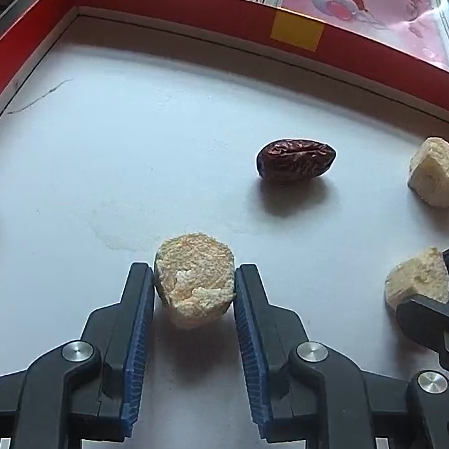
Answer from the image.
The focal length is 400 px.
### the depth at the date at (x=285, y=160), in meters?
approx. 0.147 m

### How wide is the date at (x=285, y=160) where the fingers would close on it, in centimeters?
approx. 1.6 cm

